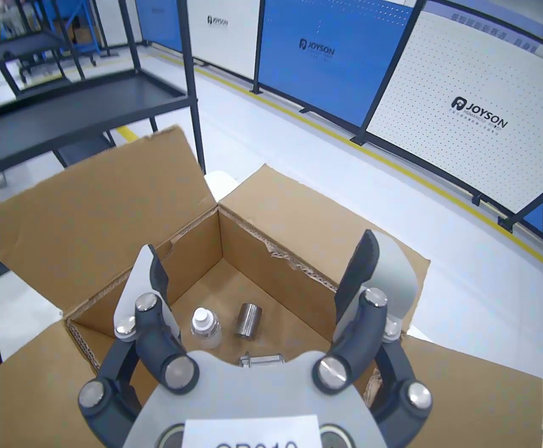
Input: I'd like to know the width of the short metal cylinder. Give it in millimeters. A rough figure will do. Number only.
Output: 37
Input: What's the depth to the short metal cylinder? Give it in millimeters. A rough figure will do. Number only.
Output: 332
